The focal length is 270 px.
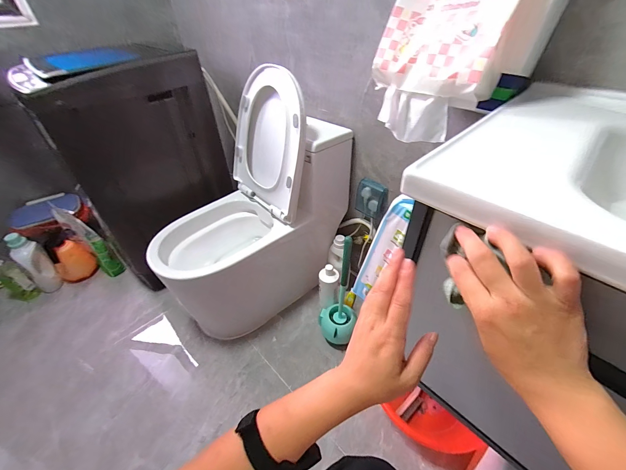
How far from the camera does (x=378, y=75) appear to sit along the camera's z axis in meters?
0.53

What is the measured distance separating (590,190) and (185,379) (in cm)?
115.0

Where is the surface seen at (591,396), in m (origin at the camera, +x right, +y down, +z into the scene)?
(0.209, 0.121, 0.206)

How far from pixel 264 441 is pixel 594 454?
280 millimetres

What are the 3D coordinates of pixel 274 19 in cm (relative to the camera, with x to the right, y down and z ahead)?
(-13.1, -72.6, 92.0)

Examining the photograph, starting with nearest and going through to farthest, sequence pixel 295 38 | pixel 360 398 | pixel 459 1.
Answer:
1. pixel 360 398
2. pixel 459 1
3. pixel 295 38

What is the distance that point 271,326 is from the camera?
3.584 ft

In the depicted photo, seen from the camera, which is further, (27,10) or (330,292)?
(27,10)

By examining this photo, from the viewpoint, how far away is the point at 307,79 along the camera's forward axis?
37.13 inches

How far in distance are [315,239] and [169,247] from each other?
0.52 metres

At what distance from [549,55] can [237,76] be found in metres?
1.13

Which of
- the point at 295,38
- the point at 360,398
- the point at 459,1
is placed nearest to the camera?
the point at 360,398

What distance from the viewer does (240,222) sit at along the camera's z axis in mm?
1090

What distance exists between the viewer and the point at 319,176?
909mm

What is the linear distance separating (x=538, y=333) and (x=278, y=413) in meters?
0.27

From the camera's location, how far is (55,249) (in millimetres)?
1155

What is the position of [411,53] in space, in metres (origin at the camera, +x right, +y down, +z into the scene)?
(0.177, -0.326, 0.491)

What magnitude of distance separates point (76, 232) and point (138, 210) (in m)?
0.38

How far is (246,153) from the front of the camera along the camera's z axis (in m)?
1.02

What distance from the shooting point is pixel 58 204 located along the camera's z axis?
4.283 feet

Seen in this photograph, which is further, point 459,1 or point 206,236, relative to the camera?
point 206,236

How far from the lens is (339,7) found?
0.75 m

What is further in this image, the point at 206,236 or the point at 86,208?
the point at 86,208
